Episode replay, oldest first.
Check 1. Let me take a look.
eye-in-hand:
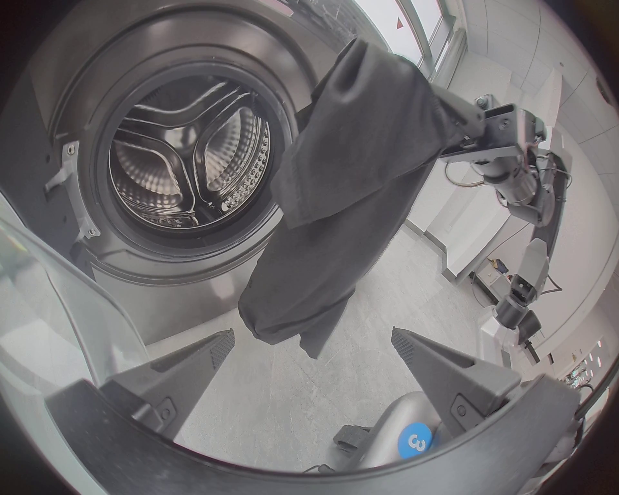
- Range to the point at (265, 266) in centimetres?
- About 15.6 cm
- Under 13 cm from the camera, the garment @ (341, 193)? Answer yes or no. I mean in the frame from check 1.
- Yes
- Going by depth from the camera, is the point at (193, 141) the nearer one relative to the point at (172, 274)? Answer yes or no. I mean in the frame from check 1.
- No
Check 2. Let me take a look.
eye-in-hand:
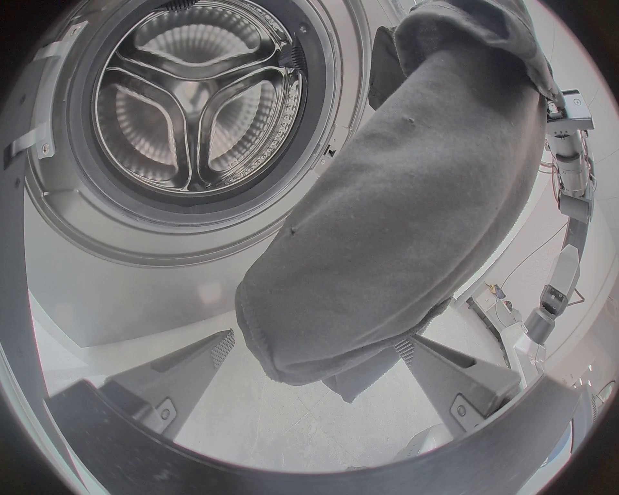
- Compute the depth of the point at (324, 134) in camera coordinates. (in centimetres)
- About 23.9 cm
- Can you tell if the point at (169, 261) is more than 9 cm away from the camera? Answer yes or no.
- Yes
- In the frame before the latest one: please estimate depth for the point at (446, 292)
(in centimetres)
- About 123.9 cm
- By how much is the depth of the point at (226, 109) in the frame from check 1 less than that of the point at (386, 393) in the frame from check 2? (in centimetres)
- 6.7 cm
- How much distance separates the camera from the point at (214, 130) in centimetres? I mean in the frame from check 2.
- About 34.3 cm
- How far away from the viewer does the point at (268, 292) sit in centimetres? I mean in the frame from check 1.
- About 16.2 cm
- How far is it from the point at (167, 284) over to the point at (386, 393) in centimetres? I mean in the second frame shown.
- About 69.5 cm
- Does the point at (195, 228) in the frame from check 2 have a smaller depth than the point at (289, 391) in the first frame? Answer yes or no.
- Yes
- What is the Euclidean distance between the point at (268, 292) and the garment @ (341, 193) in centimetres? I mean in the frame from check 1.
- About 11.8 cm
